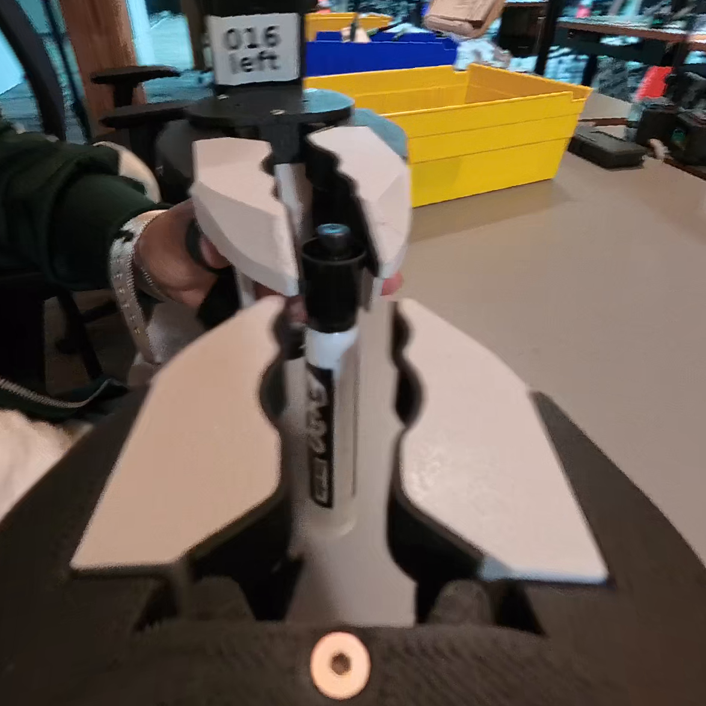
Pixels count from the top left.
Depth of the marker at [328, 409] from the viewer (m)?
around 0.149 meters

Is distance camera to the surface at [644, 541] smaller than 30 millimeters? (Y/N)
N

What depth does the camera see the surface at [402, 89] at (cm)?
around 64.4 centimeters

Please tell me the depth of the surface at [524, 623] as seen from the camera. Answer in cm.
around 6.4 centimeters

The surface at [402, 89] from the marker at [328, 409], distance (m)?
around 0.627 meters

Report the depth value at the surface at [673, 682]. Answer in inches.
around 2.2 inches

